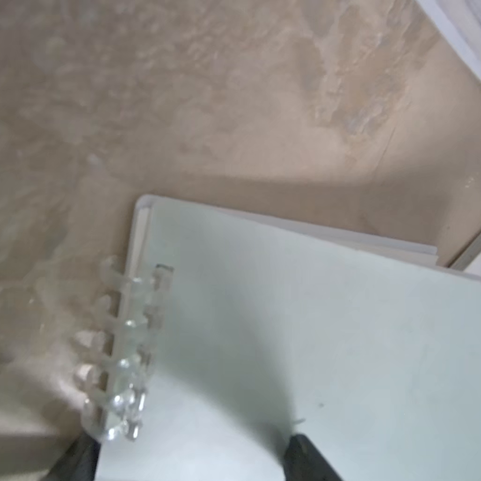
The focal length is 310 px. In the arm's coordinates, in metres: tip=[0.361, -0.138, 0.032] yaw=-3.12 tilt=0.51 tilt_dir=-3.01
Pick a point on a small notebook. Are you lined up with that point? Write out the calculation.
Small notebook: pixel (451, 384)
Spot straight below the gripper: (196, 450)
Gap right in the image ≈ 0.094 m
Gap up in the image ≈ 0.002 m
Image right, in the arm's axes = (cos(yaw), sin(yaw)) = (cos(-3.12), sin(-3.12)) = (-1.000, -0.022)
Image up, in the arm's axes = (-sin(yaw), cos(yaw)) = (0.022, -1.000)
Move = gap right × image right + gap up × image up = 0.094 × (-1.000, -0.022) + 0.002 × (0.022, -1.000) = (-0.094, -0.004) m
Target = tip + move = (0.361, -0.138) + (-0.094, -0.004) = (0.267, -0.142) m
Distance to move = √((-0.094)² + (-0.004)²) = 0.094 m
Lined up (within 0.02 m)? 0.094 ≥ 0.02, so no
